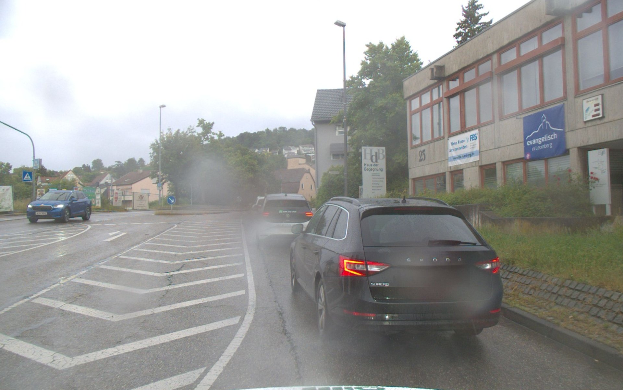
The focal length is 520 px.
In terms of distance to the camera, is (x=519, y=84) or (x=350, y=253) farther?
(x=519, y=84)

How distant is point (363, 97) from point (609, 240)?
23.8 meters

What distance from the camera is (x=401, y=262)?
448cm

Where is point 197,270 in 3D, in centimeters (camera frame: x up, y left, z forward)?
(-153, 244, 1074)

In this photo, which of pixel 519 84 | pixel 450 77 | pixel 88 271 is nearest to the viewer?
pixel 88 271

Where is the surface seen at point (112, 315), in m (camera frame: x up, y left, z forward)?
(-1.49, 2.58, 6.62)

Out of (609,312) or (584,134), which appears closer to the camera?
(609,312)

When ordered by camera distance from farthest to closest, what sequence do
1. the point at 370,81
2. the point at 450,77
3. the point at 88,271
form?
the point at 370,81 > the point at 450,77 > the point at 88,271

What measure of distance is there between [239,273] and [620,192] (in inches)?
488

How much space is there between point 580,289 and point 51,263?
10.8 metres

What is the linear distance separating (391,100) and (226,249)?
1684 centimetres

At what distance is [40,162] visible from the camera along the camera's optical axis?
40.1 meters

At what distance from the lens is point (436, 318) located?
442 cm

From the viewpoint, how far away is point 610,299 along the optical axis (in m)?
5.85

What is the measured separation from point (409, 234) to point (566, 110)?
1389 centimetres

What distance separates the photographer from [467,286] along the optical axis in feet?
14.7

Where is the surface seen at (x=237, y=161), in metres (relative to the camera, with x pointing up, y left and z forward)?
(4.09, 11.26, 74.35)

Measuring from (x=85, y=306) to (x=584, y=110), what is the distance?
47.4 ft

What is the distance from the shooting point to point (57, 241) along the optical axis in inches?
678

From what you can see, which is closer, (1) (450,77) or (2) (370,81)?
(1) (450,77)

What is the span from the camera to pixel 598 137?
15.1 metres

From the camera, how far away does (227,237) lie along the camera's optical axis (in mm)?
19127

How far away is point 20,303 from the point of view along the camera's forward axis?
7.41 m
